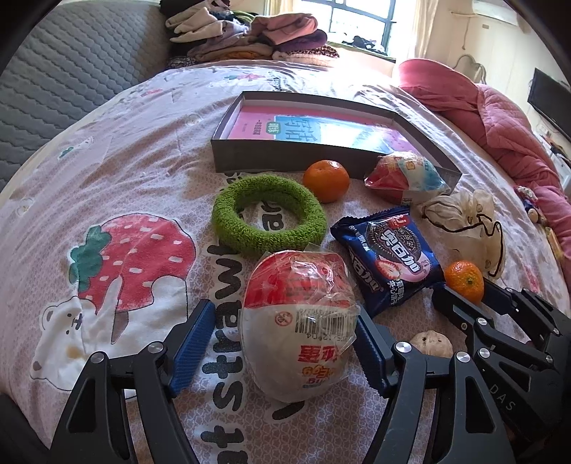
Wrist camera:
> How far off is the spot at pixel x=124, y=271 from whoever took this picture (centimeters)? Number only.
12.0
> the depth at the spot at pixel x=348, y=208 (centimeters)? Number only.
17.2
> How far away does the spot at pixel x=277, y=345 sit from the point where this was shot (centimeters)? Number only.
7.4
